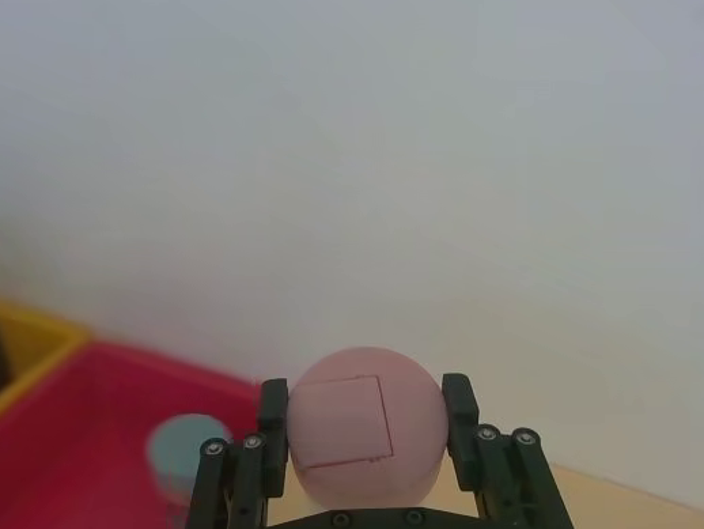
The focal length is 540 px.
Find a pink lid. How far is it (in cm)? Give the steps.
Position in the image: (367, 420)
Edge pixels: (288, 427), (446, 427)
Size in pixels = 446 − 288 = 158 px
Actual size ≈ 4.7 cm
Depth = focal length × actual size ÷ size in pixels = 540 × 4.7 ÷ 158 = 16.1 cm
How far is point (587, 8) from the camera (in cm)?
21.3
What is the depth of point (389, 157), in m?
0.28
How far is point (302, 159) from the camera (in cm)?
30.6
